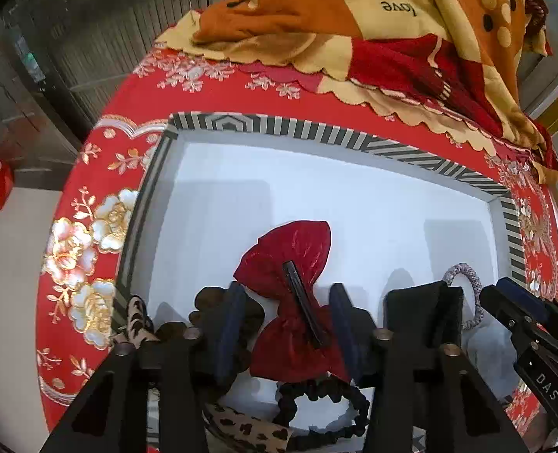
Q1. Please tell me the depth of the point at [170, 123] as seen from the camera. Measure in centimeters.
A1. 15.1 cm

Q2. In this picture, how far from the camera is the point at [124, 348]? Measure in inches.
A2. 2.5 in

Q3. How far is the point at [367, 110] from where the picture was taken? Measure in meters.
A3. 0.217 m

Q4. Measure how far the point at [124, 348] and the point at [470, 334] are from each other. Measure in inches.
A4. 9.6 in

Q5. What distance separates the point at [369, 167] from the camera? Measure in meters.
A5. 0.188 m

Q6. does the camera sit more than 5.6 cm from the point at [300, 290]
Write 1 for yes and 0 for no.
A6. 1

